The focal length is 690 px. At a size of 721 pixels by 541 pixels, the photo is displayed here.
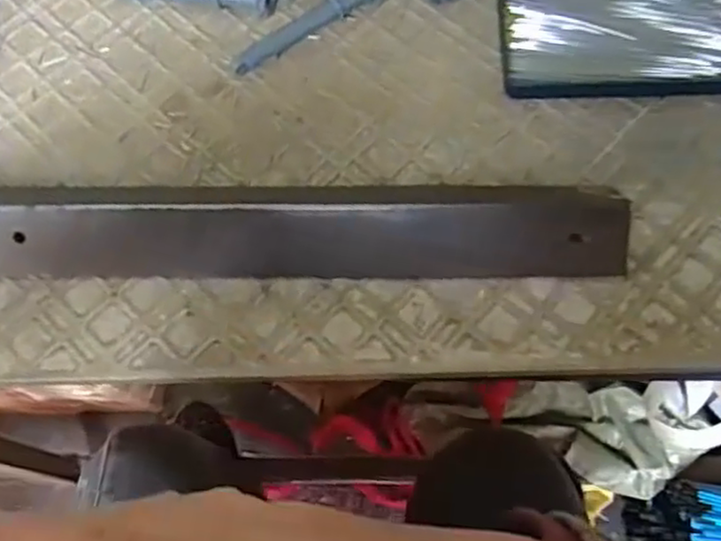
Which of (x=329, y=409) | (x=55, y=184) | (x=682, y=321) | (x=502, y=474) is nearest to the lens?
(x=682, y=321)

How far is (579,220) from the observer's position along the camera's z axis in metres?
0.308

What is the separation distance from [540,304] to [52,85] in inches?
11.14

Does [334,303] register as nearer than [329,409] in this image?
Yes

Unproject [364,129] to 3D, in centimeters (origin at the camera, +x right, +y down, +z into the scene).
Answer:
(0.2, -7.4, 35.5)

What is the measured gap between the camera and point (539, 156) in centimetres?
34.4

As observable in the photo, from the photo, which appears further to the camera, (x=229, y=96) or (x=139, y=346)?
(x=229, y=96)

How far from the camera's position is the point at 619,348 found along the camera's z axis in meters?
0.306

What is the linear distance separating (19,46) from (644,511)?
2.953ft

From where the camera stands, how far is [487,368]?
0.996 feet

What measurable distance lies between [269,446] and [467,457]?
1.571ft

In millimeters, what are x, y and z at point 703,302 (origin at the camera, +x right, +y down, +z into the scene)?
(157, 15, 312)

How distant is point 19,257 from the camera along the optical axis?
328 mm

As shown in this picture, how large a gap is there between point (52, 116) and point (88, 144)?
30 mm

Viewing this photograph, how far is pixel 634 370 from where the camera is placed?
1.001ft

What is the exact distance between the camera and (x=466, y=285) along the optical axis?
12.63 inches

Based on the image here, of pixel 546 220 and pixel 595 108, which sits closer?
pixel 546 220

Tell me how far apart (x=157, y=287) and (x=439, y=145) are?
0.156 meters

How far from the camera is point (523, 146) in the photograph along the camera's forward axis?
13.67 inches

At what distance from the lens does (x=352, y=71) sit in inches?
14.61

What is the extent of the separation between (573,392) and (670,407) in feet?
0.402

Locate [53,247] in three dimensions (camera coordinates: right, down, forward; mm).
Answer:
(-144, -11, 325)

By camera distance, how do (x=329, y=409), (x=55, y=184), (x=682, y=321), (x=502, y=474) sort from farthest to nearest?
(x=329, y=409), (x=502, y=474), (x=55, y=184), (x=682, y=321)
